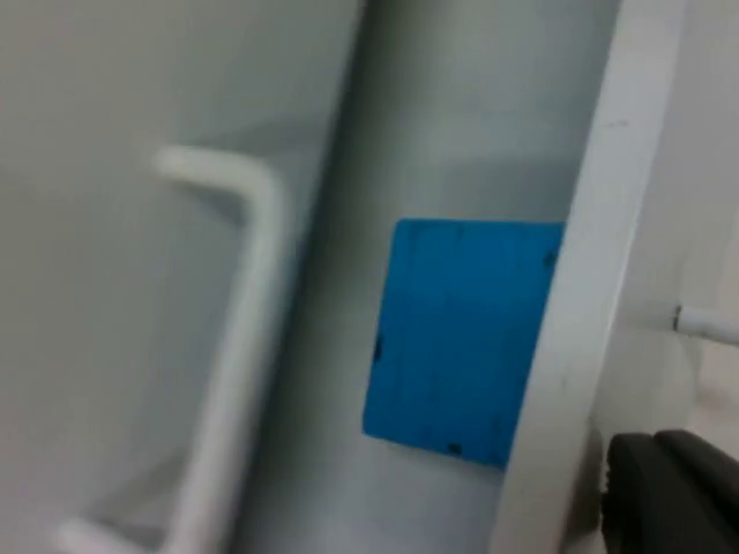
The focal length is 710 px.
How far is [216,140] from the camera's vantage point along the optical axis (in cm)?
13.3

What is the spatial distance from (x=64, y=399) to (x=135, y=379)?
1.3 cm

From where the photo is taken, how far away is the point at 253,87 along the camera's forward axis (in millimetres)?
139

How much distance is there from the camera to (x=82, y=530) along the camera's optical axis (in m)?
0.123

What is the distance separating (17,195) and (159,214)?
0.081ft

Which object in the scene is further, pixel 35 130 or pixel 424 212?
pixel 424 212

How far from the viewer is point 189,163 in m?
0.128

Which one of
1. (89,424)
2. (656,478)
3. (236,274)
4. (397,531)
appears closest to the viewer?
(656,478)

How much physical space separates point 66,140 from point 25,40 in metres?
0.015

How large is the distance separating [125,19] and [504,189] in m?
0.124

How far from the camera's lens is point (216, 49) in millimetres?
131

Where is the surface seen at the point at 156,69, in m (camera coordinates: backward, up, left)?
(-0.122, 0.038, 0.037)

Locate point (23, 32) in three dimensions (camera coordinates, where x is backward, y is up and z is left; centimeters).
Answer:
(-10.4, 3.7, 5.1)

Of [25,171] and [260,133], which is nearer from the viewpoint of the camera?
[25,171]

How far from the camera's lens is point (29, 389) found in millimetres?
112

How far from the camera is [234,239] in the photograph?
0.141m

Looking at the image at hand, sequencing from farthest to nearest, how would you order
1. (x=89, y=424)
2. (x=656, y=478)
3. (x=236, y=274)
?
(x=236, y=274) > (x=89, y=424) > (x=656, y=478)

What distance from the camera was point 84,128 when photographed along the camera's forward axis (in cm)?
11.3

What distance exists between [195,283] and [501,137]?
0.114 m

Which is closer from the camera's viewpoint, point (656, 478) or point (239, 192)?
point (656, 478)

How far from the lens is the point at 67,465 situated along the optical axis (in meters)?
0.120

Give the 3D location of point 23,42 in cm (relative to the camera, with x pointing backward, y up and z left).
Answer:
(-10.4, 3.6, 5.1)
